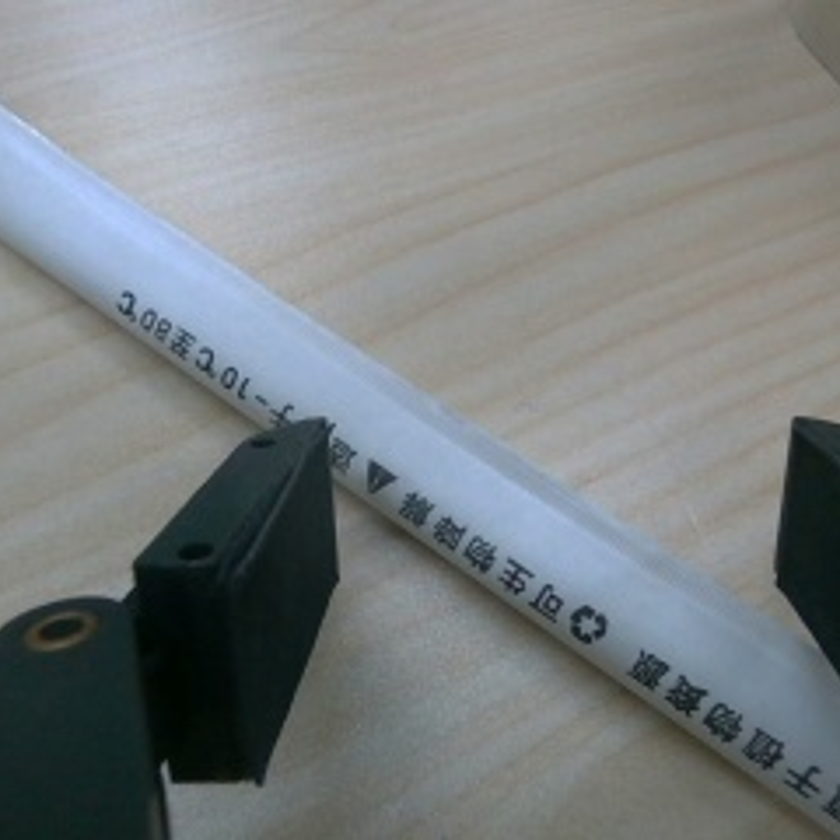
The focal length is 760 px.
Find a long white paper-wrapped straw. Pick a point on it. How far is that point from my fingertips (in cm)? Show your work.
Where the fingertips would meet: pixel (568, 470), depth ≈ 11.4 cm
Long white paper-wrapped straw: pixel (624, 603), depth ≈ 10.4 cm
Forward = object depth − fingertip depth = 10.4 − 11.4 = -1.0 cm
Right of the fingertips ≈ 0.7 cm
Down from the fingertips ≈ 1.8 cm
Distance = √(forward² + right² + down²) = √((-1.0)² + 0.7² + 1.8²) = 2.2 cm
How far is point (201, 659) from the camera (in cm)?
6.5
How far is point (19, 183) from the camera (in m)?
0.13
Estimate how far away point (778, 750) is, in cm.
9.5
